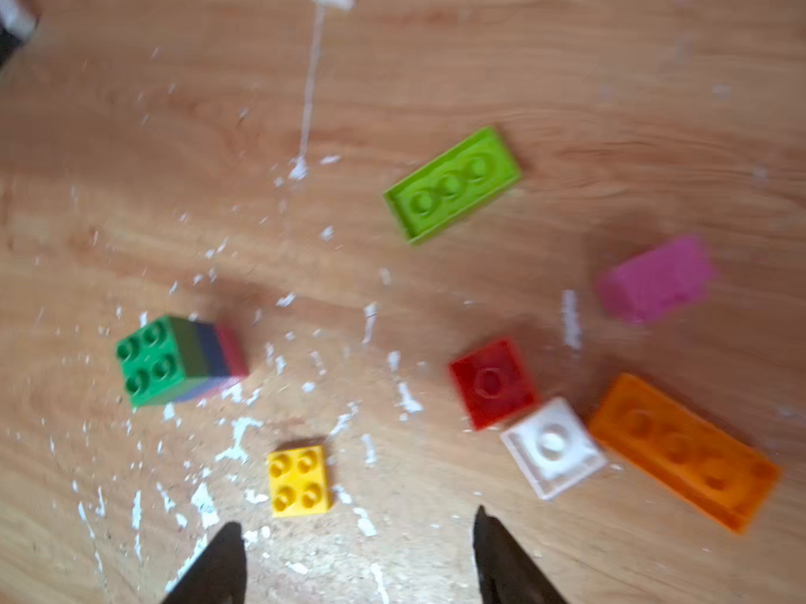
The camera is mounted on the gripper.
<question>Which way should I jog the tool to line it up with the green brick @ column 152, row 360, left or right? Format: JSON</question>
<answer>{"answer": "left"}</answer>
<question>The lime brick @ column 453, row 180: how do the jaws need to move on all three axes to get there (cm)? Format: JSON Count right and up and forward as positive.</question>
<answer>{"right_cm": 4.8, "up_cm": 5.3, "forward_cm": 16.0}</answer>
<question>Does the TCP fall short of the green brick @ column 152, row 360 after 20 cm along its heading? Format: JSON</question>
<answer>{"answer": false}</answer>
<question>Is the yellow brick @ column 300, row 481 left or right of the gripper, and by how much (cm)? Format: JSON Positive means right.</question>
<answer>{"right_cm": -3.4}</answer>
